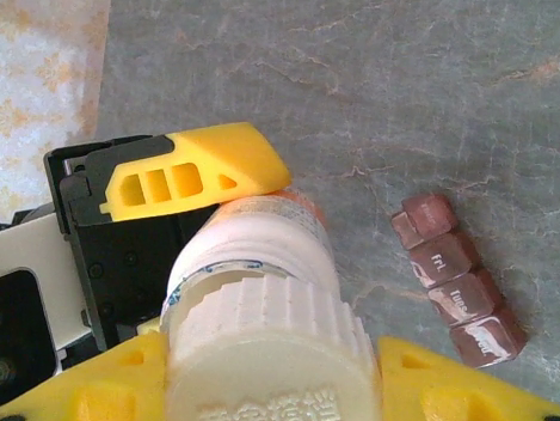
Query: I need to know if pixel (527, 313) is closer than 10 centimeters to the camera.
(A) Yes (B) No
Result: B
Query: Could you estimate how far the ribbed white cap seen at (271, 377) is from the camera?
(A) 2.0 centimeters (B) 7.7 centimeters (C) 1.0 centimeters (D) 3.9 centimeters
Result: B
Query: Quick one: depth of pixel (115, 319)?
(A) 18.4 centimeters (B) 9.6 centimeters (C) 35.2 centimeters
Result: A
